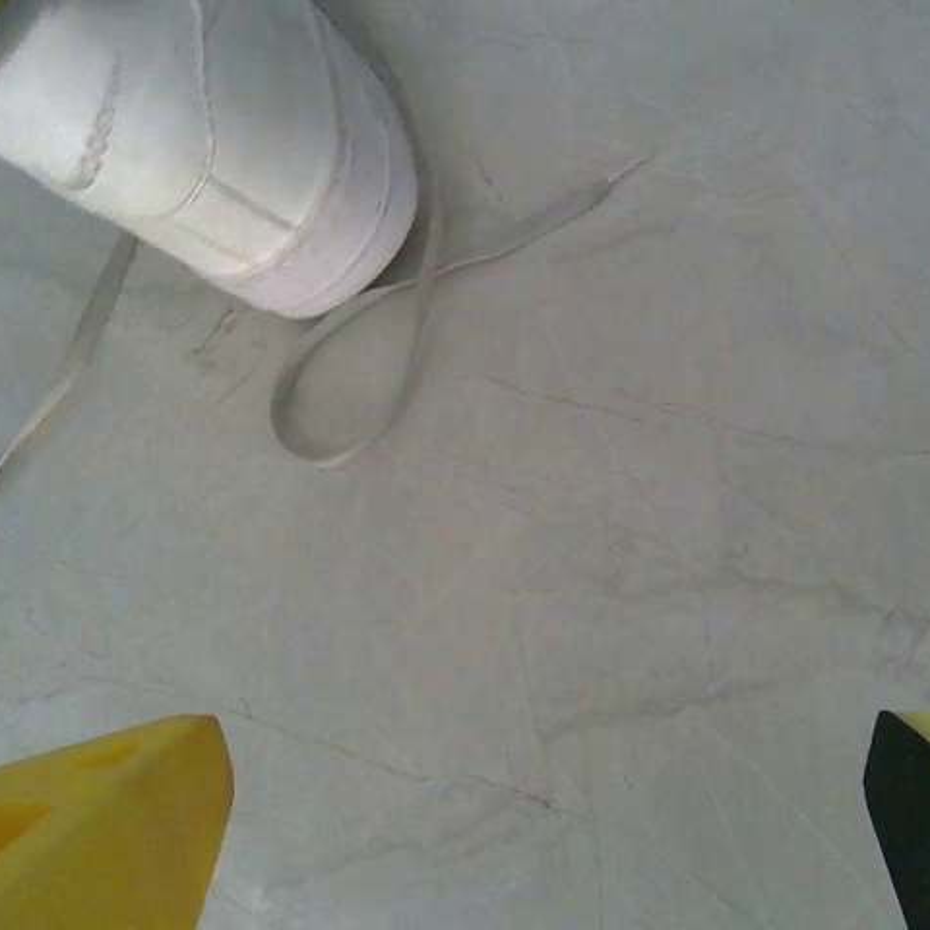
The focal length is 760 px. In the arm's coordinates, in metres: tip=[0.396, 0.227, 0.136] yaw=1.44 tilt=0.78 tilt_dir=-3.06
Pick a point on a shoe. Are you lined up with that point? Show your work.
Shoe: at (221, 126)
Where the gripper would land if it went straight down: (644, 724)
Offset right in the image: about -0.084 m
Offset up in the image: about 0.138 m
Image right, in the arm's axes = (cos(yaw), sin(yaw)) = (cos(1.44), sin(1.44)) = (0.130, 0.991)
Image up, in the arm's axes = (-sin(yaw), cos(yaw)) = (-0.991, 0.130)
Move = offset right * image right + offset up * image up = -0.084 * (0.130, 0.991) + 0.138 * (-0.991, 0.130) = (-0.148, -0.065) m
Goal = tip + move = (0.396, 0.227) + (-0.148, -0.065) = (0.248, 0.162) m
Length of the move = sqrt((-0.148)^2 + (-0.065)^2) = 0.162 m
Lined up (within 0.02 m)? 0.162 >= 0.02, so no
